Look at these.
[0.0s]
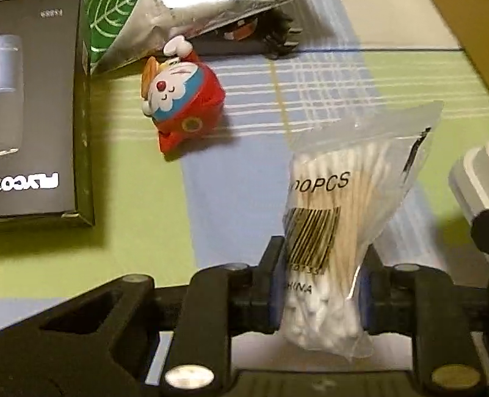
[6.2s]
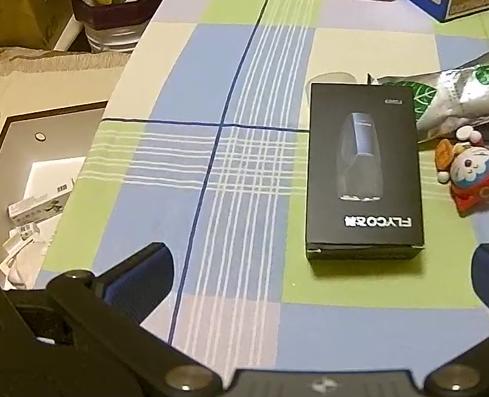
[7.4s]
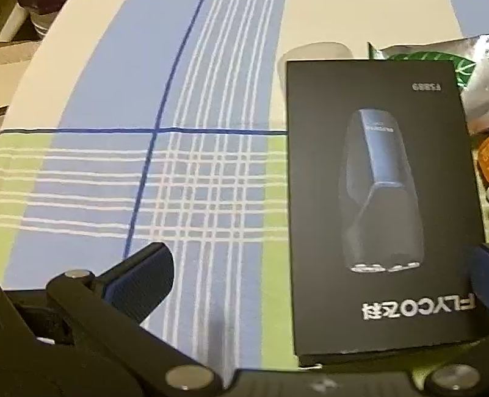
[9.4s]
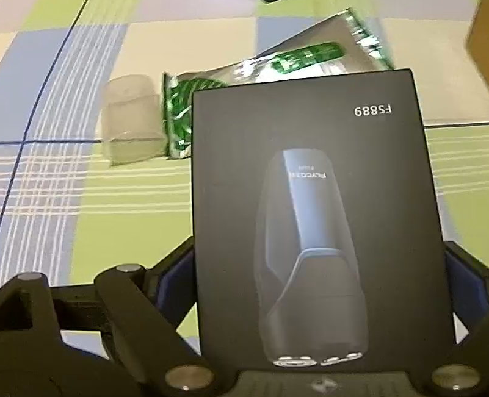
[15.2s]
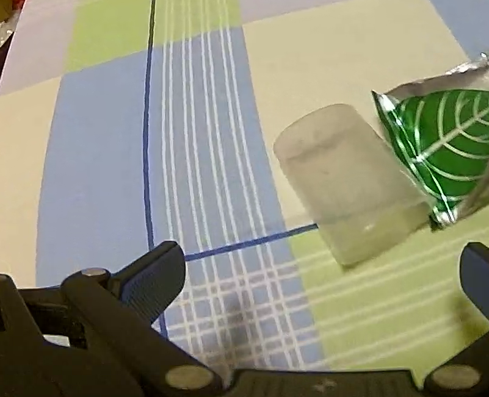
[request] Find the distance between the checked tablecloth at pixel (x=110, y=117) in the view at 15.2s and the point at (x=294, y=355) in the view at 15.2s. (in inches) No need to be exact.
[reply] 8
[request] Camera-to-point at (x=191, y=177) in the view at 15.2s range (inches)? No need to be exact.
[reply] 10
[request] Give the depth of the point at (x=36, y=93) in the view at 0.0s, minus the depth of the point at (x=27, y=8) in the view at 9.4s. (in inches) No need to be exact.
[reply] -11
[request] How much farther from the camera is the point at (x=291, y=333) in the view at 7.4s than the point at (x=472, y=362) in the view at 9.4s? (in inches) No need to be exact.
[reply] 6
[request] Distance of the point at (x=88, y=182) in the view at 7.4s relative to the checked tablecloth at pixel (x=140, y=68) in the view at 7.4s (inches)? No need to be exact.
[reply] 4
